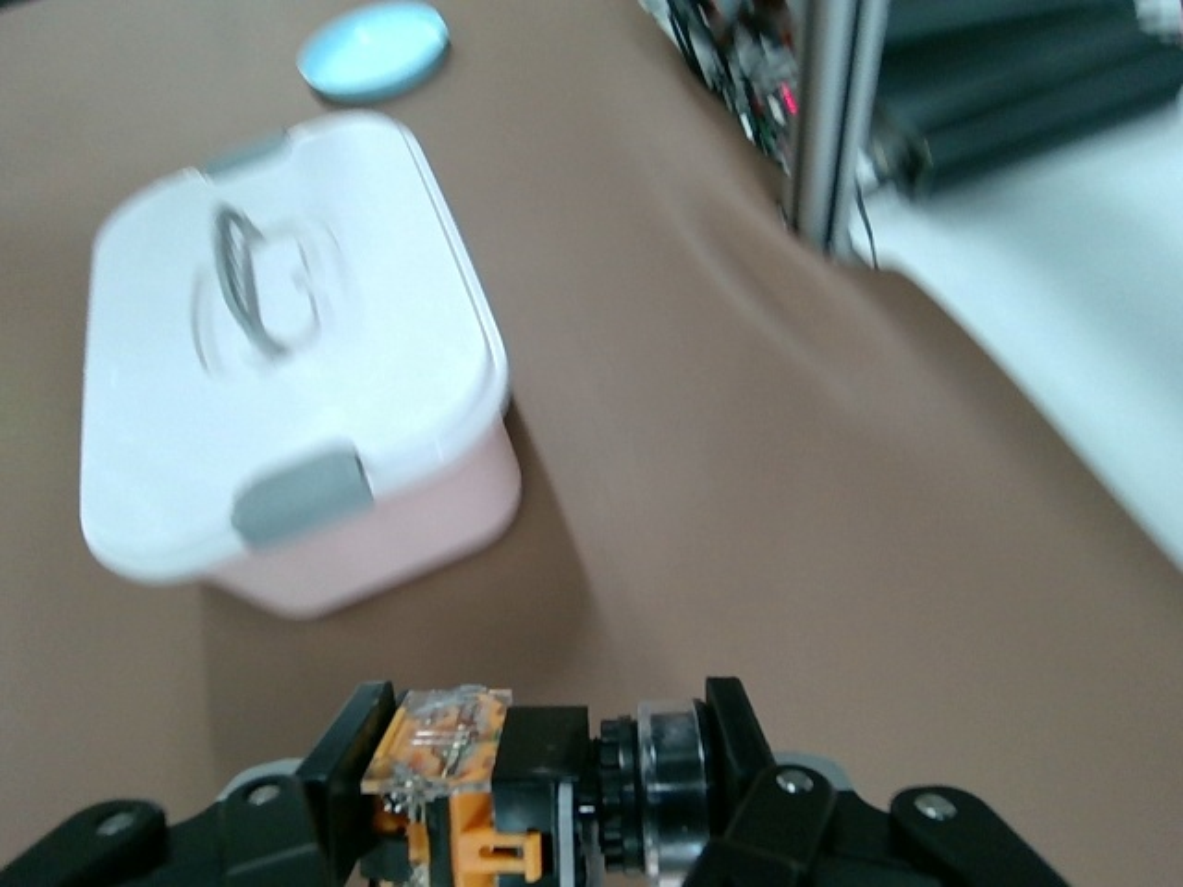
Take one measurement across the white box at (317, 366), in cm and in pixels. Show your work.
Actual size ~ 23.4 cm
Endpoints: (82, 458), (485, 301)
Size in the image = sqrt((485 - 82)**2 + (458 - 301)**2) = 433 px
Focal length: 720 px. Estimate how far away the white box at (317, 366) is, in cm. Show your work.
Distance from the camera = focal length * actual size / size in the image = 720 * 23.4 / 433 = 38.9 cm
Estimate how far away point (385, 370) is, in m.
0.38
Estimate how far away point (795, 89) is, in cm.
48.4
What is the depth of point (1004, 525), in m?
0.44
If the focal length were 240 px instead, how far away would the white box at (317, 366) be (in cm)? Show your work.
Distance from the camera = focal length * actual size / size in the image = 240 * 23.4 / 433 = 13.0 cm
